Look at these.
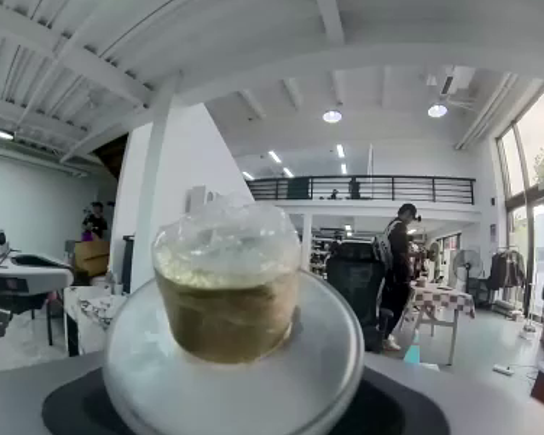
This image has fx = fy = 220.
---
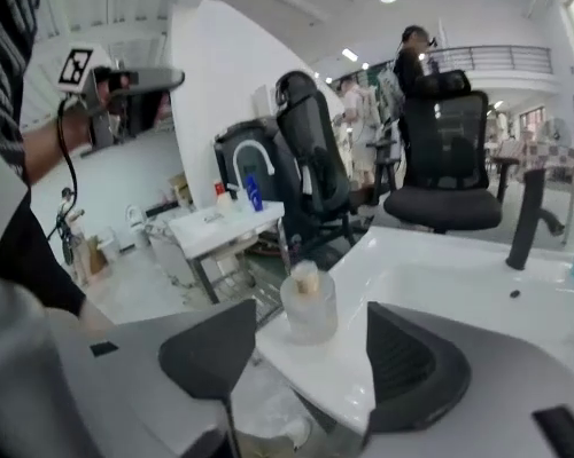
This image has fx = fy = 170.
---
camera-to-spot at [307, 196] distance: 1.09 meters
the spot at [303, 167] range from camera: 1.01 meters
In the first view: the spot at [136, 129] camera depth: 2.39 meters
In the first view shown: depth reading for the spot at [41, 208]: 2.92 meters
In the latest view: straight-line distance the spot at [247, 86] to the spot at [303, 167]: 2.31 meters
